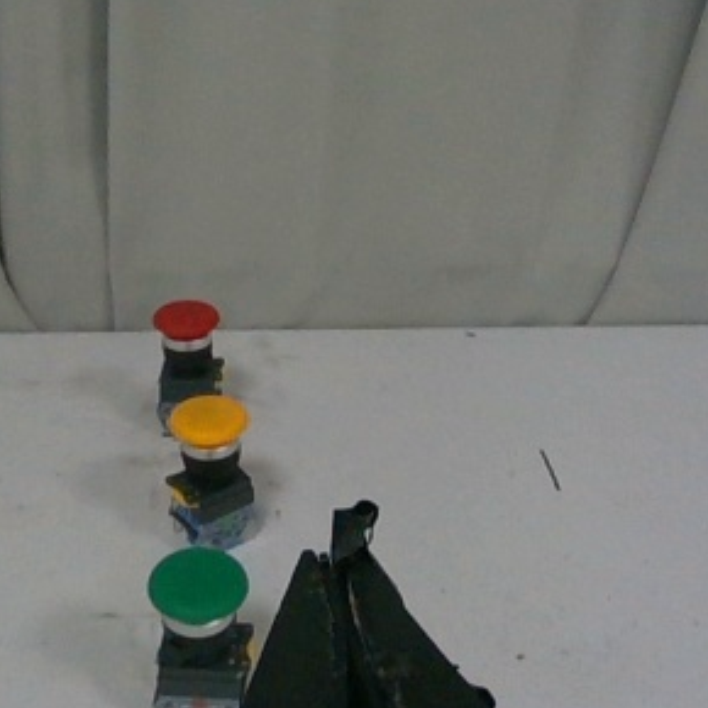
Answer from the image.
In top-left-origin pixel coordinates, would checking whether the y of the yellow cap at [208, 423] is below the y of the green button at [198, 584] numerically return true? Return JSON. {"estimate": "yes"}
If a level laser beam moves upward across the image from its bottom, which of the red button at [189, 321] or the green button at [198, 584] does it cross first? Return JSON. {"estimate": "the green button"}
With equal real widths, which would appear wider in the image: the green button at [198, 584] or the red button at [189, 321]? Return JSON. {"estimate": "the green button"}
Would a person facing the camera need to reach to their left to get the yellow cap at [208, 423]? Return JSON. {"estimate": "no"}
